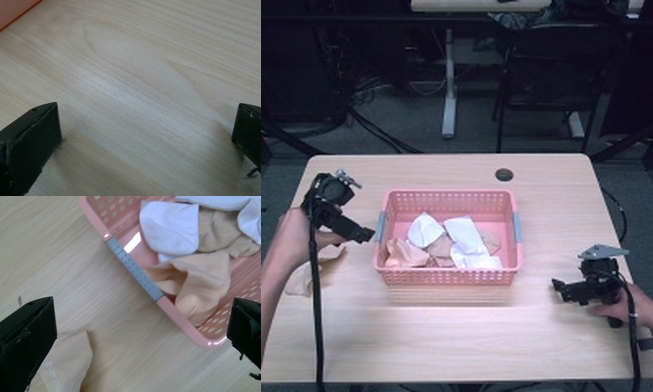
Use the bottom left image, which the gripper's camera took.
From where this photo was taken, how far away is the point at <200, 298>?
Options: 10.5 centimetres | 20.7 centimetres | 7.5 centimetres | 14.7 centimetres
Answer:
20.7 centimetres
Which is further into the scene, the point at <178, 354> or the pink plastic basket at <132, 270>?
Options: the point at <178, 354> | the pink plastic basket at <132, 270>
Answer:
the point at <178, 354>
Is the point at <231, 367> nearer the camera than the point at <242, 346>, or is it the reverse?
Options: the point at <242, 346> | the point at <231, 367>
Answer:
the point at <242, 346>
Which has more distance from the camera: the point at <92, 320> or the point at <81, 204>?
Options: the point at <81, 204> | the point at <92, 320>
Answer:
the point at <92, 320>
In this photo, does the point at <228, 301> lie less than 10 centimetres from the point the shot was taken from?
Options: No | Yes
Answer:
No
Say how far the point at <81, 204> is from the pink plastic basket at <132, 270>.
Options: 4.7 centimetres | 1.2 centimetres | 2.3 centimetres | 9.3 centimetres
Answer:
9.3 centimetres
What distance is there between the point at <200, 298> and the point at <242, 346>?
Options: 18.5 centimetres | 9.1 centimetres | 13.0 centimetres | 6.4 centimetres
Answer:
13.0 centimetres
